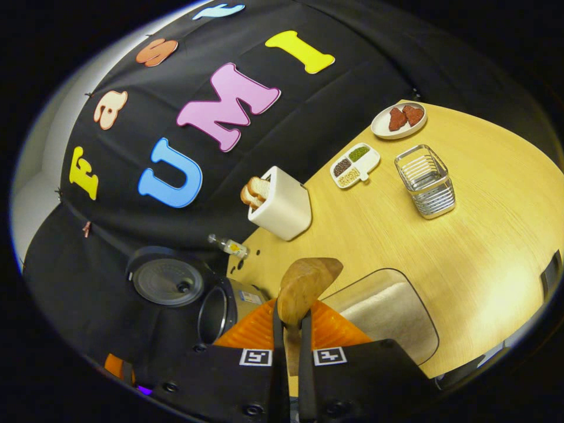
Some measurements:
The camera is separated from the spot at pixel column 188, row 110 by 58.8 cm.
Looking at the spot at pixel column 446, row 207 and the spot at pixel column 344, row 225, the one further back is the spot at pixel column 344, row 225.
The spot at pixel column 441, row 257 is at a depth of 21.0 cm.
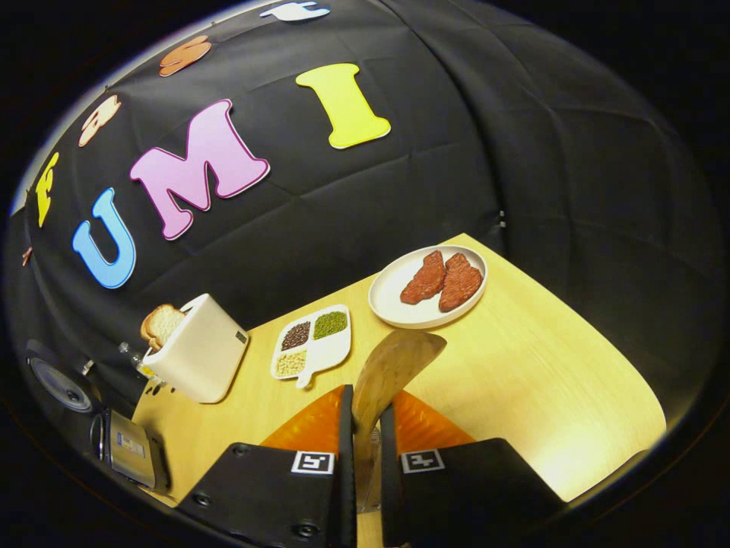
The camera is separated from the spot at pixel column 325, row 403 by 10.8 cm.
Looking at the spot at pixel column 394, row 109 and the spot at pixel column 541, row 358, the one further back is the spot at pixel column 394, row 109.
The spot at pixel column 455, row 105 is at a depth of 50.3 cm.
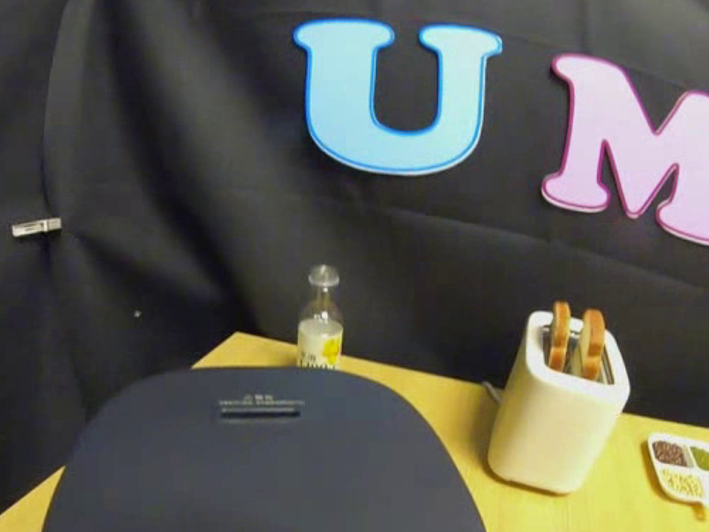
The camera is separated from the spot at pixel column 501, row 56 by 63.8 cm.
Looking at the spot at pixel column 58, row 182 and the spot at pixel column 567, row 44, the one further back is the spot at pixel column 58, row 182.
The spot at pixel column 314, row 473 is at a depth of 19.7 cm.
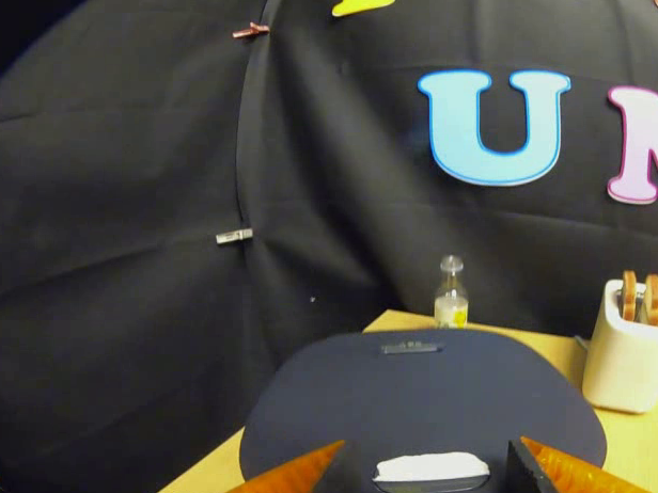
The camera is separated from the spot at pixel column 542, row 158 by 58.8 cm.
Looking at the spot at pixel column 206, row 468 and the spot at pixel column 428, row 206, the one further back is the spot at pixel column 428, row 206.
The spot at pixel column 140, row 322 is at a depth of 70.1 cm.
